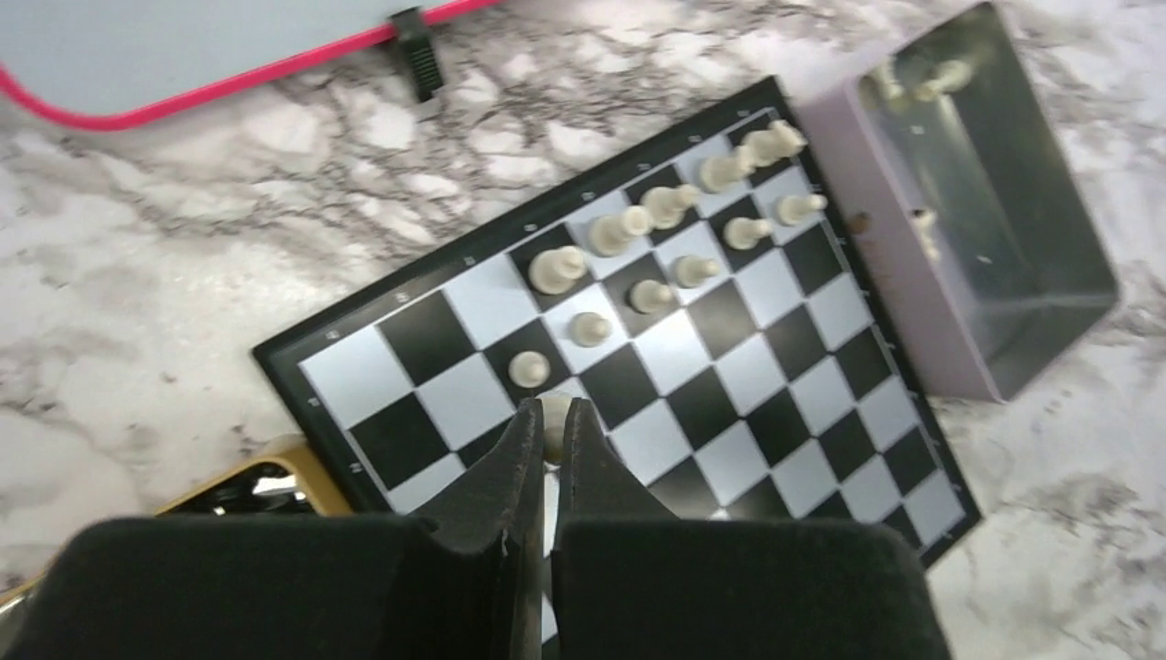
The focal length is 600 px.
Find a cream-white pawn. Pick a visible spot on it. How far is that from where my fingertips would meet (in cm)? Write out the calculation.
Where the fingertips would meet: pixel (559, 412), depth ≈ 14.9 cm
Cream-white pawn: pixel (747, 230), depth ≈ 29.0 cm
Ahead = object depth − fingertip depth = 29.0 − 14.9 = 14.1 cm
Right of the fingertips ≈ 8.4 cm
Down from the fingertips ≈ -7.1 cm
Straight-line distance = √(ahead² + right² + down²) = √(14.1² + 8.4² + (-7.1)²) = 17.9 cm
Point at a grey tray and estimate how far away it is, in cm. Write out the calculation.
Position in the image: (993, 278)
Edges: (892, 49), (1038, 373)
Apparent size = √((1038 − 892)² + (373 − 49)²) = 355 px
Real size ≈ 20.5 cm
Distance = focal length × real size ÷ apparent size = 600 × 20.5 ÷ 355 = 34.6 cm
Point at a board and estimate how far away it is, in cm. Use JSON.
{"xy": [751, 385], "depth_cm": 30.0}
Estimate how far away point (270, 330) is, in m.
0.25
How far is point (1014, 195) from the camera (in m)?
0.36
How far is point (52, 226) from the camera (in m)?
0.23
